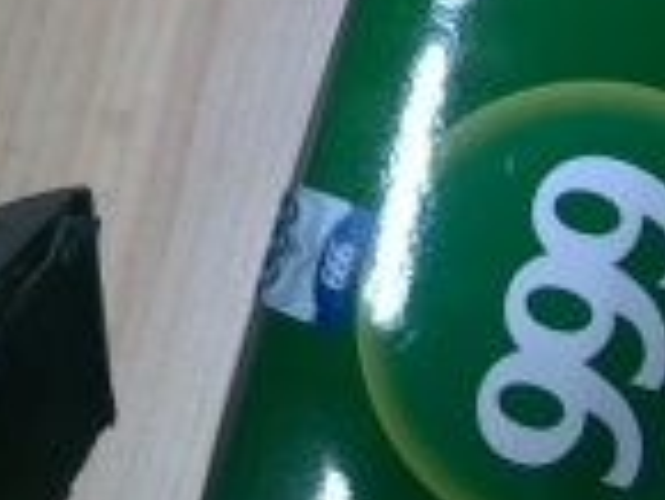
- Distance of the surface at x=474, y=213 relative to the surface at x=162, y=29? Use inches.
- 4.5 inches.
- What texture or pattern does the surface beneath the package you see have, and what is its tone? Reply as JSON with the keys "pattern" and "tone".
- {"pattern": "wood grain", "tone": "light"}
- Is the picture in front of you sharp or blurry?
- It is rather blurry, with soft edges and little fine detail.
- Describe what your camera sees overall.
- A glossy green package with large pale digits on it lies on a light wood-grain surface. A small blue sticker or seal sits at the package's edge, and a dark, angular object, perhaps part of your gripper, comes in from the left.
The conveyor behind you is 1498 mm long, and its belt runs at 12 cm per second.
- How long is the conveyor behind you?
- 1498 mm
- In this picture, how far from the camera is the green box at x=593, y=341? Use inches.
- 4.5 inches.
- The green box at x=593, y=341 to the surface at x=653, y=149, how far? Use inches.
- 0.9 inches.
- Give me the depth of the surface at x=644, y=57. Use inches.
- 4.5 inches.
